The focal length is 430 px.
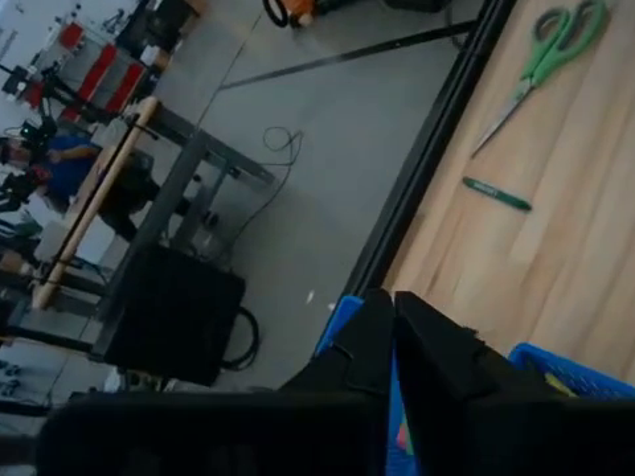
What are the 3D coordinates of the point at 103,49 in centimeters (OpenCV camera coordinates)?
(-201.3, -178.8, 426.5)

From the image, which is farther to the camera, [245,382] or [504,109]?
[245,382]

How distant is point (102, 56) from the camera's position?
4.256m

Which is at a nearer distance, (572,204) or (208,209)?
(572,204)

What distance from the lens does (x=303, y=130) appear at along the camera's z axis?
9.240 feet

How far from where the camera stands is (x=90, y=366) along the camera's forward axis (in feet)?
10.927

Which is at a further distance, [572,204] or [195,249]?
[195,249]

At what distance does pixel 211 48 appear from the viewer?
5335mm

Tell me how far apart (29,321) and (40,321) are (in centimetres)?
5.0

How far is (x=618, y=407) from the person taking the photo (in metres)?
0.033

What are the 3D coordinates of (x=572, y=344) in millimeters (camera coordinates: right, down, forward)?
(186, 78, 295)

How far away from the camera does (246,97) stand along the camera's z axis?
12.796 ft

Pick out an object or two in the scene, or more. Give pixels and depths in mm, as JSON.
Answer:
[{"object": "short dark-green stick", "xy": [496, 195], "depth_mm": 398}]

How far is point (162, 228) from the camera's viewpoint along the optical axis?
244.9 cm

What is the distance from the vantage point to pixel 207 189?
117.36 inches

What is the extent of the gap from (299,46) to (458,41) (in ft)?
6.061

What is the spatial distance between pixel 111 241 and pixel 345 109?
1634 mm

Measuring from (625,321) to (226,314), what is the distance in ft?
7.123
